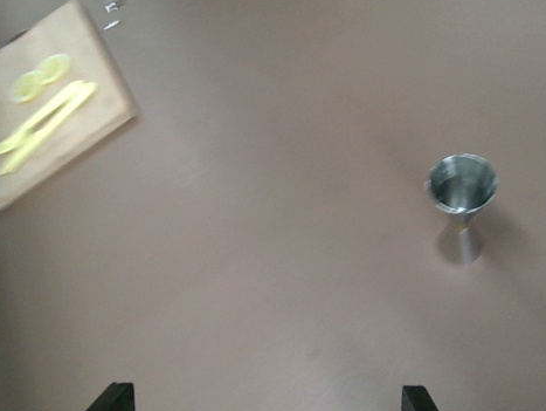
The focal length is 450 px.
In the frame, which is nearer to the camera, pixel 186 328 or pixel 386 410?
pixel 386 410

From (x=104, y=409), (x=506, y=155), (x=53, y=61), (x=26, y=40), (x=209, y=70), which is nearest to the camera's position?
(x=104, y=409)

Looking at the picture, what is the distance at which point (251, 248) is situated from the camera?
19.18 inches

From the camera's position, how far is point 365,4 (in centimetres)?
59.7

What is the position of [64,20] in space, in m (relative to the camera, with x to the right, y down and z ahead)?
(-0.356, -0.316, 0.804)

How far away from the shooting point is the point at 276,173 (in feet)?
1.710

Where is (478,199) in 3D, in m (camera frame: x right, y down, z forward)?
(0.155, -0.004, 0.331)

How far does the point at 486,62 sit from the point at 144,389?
1.650 feet

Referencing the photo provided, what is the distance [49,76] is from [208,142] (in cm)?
33.2

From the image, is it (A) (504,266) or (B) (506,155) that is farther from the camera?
(B) (506,155)

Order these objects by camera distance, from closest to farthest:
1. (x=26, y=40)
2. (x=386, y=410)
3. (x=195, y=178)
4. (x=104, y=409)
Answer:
(x=104, y=409), (x=386, y=410), (x=195, y=178), (x=26, y=40)

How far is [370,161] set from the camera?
1.595 feet

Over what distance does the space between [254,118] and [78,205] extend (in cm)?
25.8

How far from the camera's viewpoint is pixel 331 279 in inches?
17.32

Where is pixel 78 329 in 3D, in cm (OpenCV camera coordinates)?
(-21.9, 14.1, 51.9)

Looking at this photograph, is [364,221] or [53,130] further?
[53,130]

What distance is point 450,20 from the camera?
53.6 centimetres

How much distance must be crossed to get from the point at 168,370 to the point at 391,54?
436mm

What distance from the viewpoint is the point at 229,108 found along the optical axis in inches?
23.41

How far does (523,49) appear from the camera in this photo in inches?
19.01

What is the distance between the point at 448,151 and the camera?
459 mm

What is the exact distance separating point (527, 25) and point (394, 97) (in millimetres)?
167

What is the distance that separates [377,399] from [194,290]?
21.9cm
